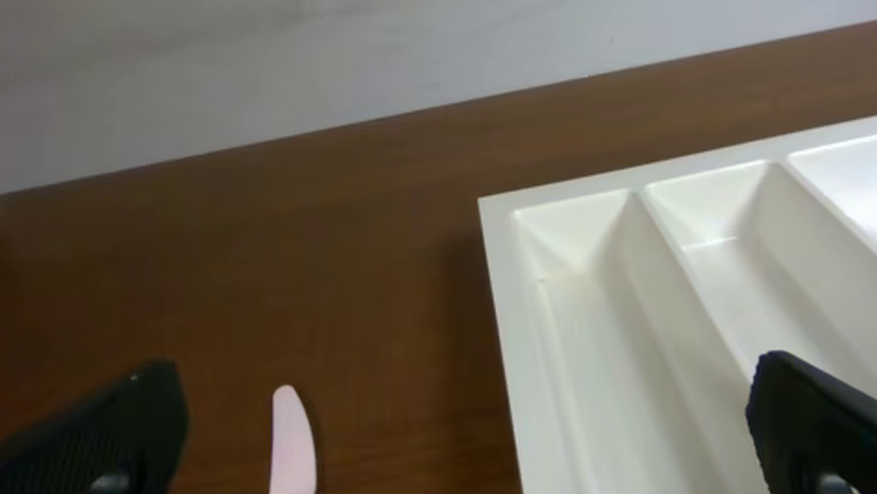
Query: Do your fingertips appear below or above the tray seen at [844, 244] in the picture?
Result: below
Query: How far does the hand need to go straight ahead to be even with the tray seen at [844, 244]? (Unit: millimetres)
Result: about 169 mm
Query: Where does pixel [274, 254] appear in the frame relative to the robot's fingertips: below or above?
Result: above
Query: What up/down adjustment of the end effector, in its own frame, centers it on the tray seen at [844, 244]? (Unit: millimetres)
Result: 82 mm down
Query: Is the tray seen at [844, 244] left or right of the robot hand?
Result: right
